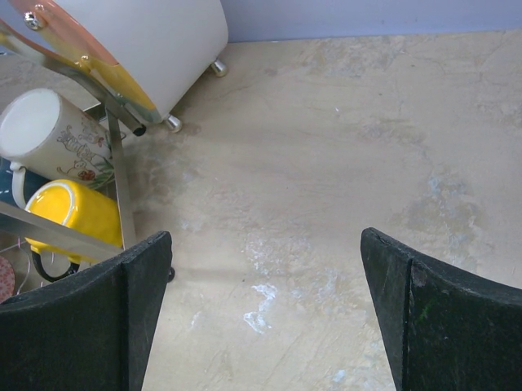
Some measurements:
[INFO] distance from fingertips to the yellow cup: 30.8 cm
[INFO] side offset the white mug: left: 25.1 cm
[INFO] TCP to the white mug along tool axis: 20.5 cm
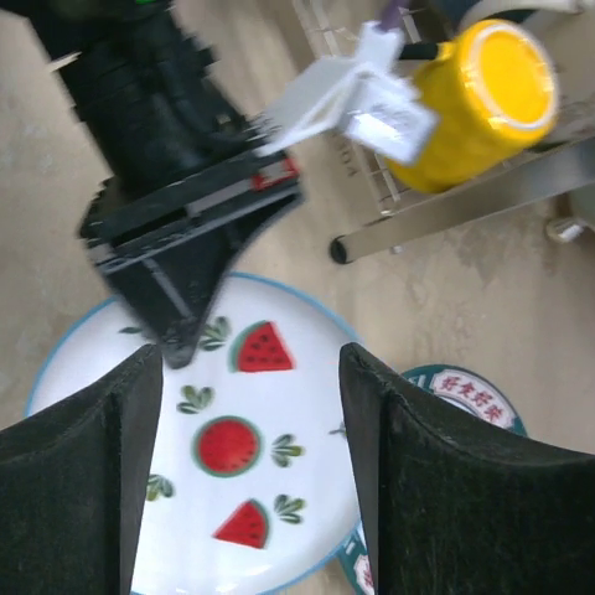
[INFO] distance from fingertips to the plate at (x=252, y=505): 17.8 cm
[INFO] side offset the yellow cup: right: 13.9 cm
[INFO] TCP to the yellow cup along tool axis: 19.4 cm
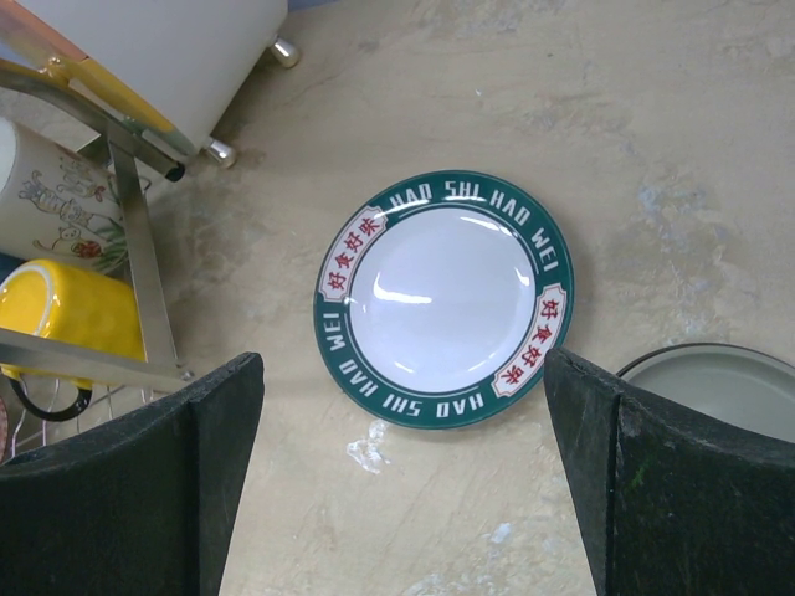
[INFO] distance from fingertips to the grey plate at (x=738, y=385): 24.2 cm
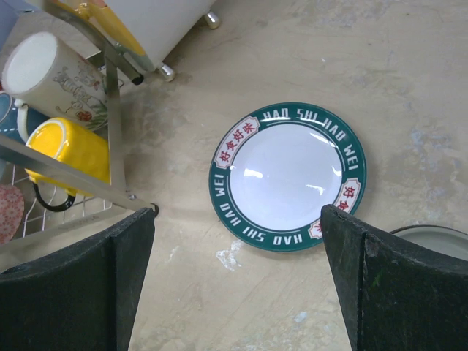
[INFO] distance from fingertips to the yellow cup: 30.0 cm
